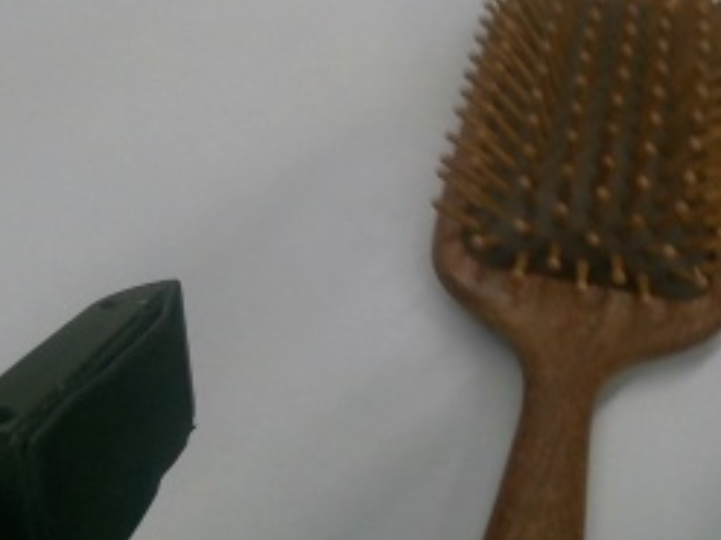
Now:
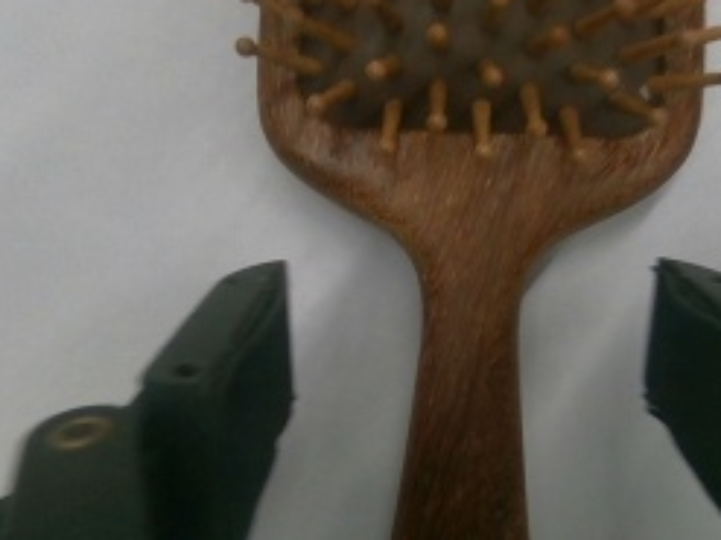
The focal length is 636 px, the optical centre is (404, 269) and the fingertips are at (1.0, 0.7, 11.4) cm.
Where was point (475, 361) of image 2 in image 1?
[558, 434]
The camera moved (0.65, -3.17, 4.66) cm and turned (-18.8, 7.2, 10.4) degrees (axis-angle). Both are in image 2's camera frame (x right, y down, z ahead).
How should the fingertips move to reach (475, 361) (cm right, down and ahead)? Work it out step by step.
In image 1: (558, 434)
Lens distortion: small
With the camera's turn undone = (558, 434) rotated by (18.8, -7.2, -10.4) degrees = (480, 199)
Shift in y = 199 - 361 = -162 px
Pixels from centre = 199 - 269 = -70 px
Depth = (focal length * move down - pixels from centre * move ahead) / shift = (636 * (-3.17) - (-70) * 4.66) / (-162) = (-2016.12 - (-326.2)) / (-162) = -1689.92 / (-162) = 10.4 cm
Right of the camera = (x - centre x) * depth / focal length = (475 - 404) * 10.4 / 636 = 1.2 cm
Down from the camera = (y - centre y) * depth / focal length = (361 - 269) * 10.4 / 636 = 1.5 cm
From the fingertips = (right, down, depth) - fingertips = (1.2, 1.5, 10.4) - (1.0, 0.7, 11.4) = (0.2, 0.8, -1.0) cm
Would closing now pinch that exact spot? yes
